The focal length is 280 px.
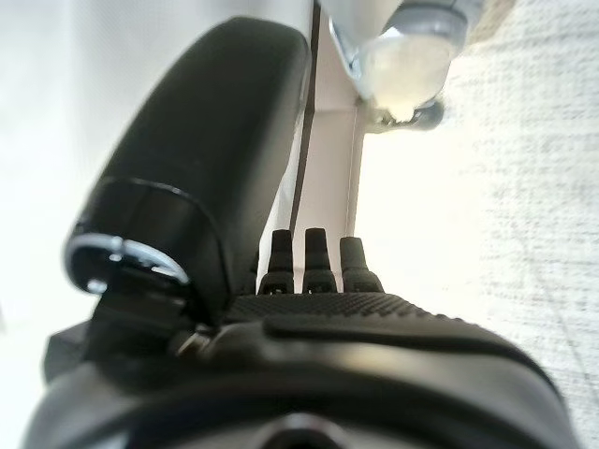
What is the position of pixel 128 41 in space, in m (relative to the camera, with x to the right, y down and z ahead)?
(-0.140, -0.171, 0.267)

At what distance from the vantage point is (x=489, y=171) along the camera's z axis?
20.64 inches

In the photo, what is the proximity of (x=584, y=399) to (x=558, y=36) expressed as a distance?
659 mm

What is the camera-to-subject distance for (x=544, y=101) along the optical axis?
18.72 inches

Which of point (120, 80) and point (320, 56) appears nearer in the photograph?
point (120, 80)

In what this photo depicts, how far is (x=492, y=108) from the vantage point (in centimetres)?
50.7

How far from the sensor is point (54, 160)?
300mm

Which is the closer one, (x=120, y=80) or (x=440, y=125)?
(x=120, y=80)

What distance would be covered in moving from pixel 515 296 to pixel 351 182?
0.406 metres

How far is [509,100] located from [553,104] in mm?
65

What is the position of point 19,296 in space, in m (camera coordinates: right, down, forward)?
(-0.323, 0.094, 0.353)

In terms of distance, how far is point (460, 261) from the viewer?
1.865ft

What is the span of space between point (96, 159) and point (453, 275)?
0.640 m

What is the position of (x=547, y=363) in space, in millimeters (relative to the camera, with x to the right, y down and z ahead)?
(517, 269, 529)

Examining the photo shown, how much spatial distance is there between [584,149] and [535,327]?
33.0cm

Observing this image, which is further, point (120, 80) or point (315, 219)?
point (315, 219)

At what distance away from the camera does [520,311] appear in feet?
1.762

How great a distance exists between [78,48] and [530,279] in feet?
2.485

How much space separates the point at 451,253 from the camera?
573 mm

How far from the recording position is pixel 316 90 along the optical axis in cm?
40.2

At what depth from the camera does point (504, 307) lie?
1.794 feet

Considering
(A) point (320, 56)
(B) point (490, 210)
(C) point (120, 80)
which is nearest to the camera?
(C) point (120, 80)

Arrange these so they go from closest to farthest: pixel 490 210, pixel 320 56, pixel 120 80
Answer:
pixel 120 80 → pixel 320 56 → pixel 490 210
